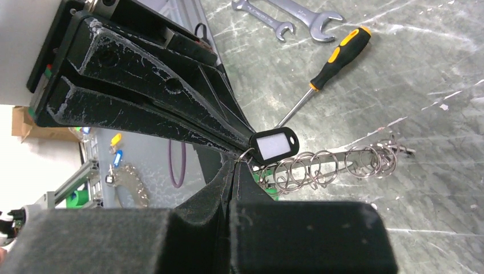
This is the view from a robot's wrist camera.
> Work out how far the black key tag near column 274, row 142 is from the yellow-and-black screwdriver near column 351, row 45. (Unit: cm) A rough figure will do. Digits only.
24
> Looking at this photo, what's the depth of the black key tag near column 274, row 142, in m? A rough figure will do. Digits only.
0.16
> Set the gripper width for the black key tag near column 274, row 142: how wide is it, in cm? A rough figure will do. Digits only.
2
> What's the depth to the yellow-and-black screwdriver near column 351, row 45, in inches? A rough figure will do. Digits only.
13
